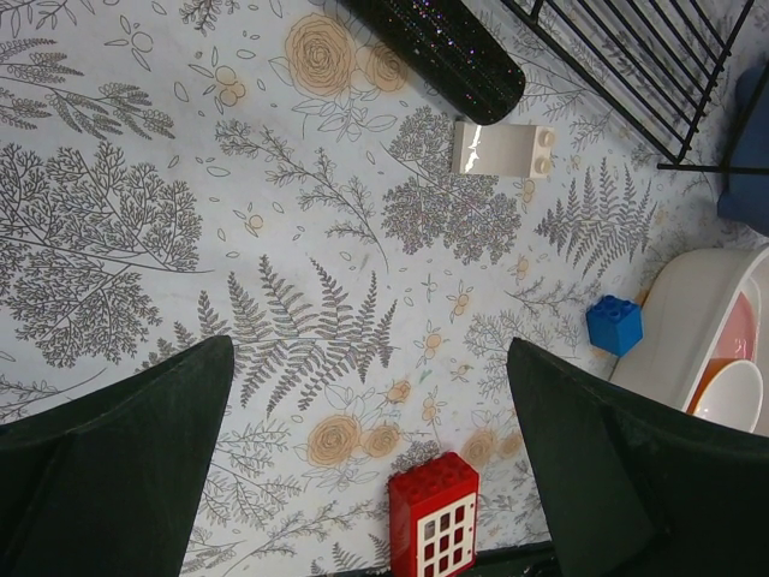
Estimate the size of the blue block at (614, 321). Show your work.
Real size ≈ 5.0 cm
Opposite edges: (614, 297), (614, 354)
Apparent size = 354 - 297 = 57 px
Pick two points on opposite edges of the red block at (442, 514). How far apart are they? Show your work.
Real size ≈ 6.9 cm
Opposite edges: (389, 514), (476, 514)
Apparent size = 476 - 389 = 87 px
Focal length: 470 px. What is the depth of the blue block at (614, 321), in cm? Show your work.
Distance from the camera = focal length × real size / apparent size = 470 × 5.0 / 57 = 41.2 cm
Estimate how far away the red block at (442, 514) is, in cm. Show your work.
Distance from the camera = focal length × real size / apparent size = 470 × 6.9 / 87 = 37.3 cm
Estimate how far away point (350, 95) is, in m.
0.257
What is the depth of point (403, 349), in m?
0.329
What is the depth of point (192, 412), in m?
0.118
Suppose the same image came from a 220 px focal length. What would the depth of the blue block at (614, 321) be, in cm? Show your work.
Distance from the camera = focal length × real size / apparent size = 220 × 5.0 / 57 = 19.3 cm
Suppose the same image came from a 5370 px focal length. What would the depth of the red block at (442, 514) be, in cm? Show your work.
Distance from the camera = focal length × real size / apparent size = 5370 × 6.9 / 87 = 425.9 cm
